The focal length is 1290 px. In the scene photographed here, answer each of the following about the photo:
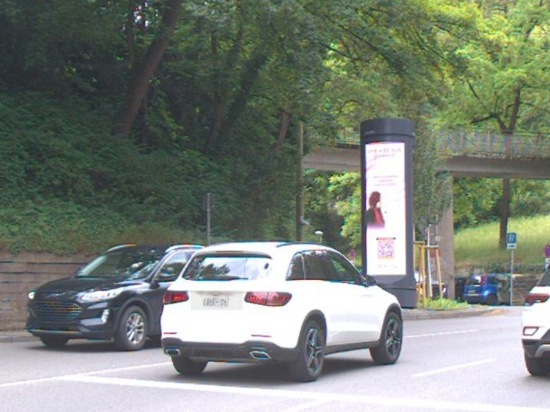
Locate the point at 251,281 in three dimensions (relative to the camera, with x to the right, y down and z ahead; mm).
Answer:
(-273, 830, 14927)

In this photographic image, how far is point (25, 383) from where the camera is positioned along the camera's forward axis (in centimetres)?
1447

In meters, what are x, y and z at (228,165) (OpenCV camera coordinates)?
(-1.26, -1.03, 34.91)

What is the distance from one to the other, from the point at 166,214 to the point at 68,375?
15.4 meters

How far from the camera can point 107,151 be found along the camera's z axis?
1192 inches

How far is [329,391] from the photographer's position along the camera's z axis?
1439 centimetres

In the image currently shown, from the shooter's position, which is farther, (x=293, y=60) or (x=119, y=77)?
(x=119, y=77)

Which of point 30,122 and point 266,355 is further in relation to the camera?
point 30,122

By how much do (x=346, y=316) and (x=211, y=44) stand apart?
24.2 m

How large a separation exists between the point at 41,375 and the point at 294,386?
3.15m

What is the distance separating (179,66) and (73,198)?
7.21 m

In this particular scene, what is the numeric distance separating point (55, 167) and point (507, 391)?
618 inches

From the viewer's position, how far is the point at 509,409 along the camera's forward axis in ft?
42.7

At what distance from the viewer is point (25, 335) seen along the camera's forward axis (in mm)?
21874

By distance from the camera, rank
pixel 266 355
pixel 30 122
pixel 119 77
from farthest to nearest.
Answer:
pixel 119 77
pixel 30 122
pixel 266 355

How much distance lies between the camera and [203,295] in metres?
15.1

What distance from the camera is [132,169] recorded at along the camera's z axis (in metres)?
30.7

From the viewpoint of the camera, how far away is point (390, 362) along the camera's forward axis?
18.3 m

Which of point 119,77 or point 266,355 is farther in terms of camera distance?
point 119,77

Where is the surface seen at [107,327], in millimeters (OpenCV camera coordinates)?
(-2631, 1811, 20063)

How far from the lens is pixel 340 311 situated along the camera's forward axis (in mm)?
16396

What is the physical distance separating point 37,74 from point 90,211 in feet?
15.7

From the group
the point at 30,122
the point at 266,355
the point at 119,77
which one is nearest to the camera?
the point at 266,355
